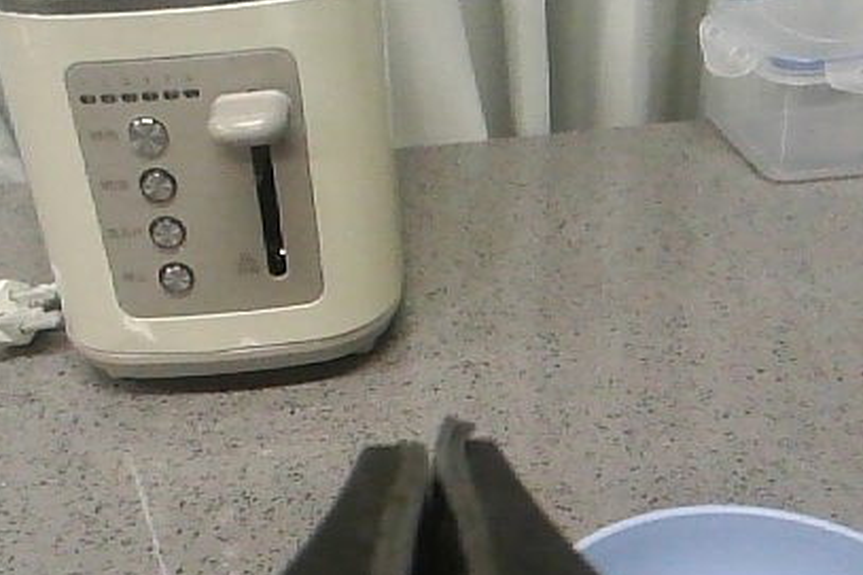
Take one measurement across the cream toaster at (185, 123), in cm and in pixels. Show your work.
Actual span ≈ 14.0 cm
Endpoints: (18, 138), (386, 106)
Apparent span = √((386 − 18)² + (138 − 106)²) = 369 px
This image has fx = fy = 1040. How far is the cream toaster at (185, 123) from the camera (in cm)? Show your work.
Depth = focal length × actual span / apparent span = 1040 × 14.0 / 369 = 39.5 cm
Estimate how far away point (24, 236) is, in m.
0.59
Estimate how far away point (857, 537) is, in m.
0.29
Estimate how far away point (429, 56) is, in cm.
64.7
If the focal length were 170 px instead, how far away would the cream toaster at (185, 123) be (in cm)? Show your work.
Depth = focal length × actual span / apparent span = 170 × 14.0 / 369 = 6.4 cm
